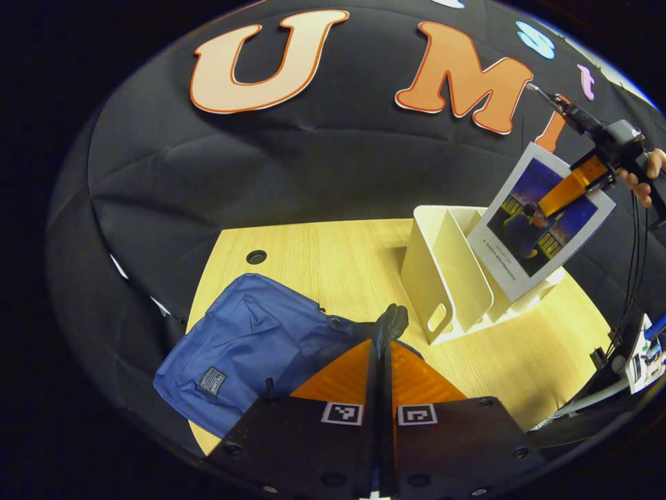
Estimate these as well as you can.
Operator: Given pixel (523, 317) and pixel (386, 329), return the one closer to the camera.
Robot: Pixel (386, 329).
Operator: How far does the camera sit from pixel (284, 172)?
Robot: 18.6 in.
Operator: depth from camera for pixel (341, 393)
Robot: 3.1 in.
